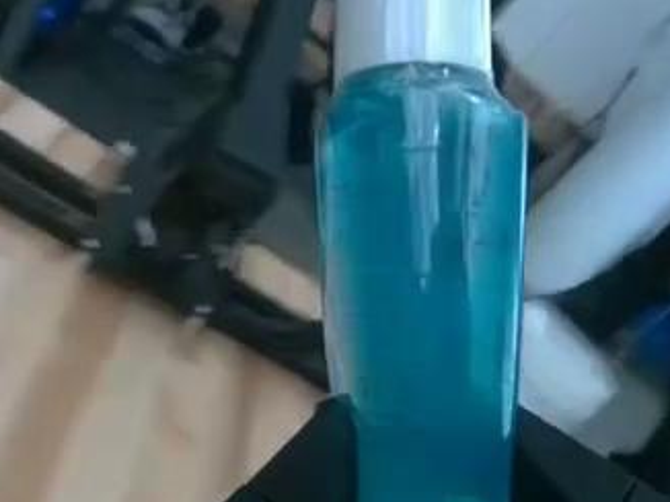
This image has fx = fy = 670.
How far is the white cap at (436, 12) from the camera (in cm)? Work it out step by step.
Actual span ≈ 2.2 cm
Edges: (336, 12), (490, 12)
Span in the image = 490 - 336 = 154 px
Depth = focal length × actual span / span in the image = 670 × 2.2 / 154 = 9.6 cm
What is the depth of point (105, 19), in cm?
270.5
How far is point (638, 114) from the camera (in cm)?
427.9
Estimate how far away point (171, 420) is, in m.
0.500
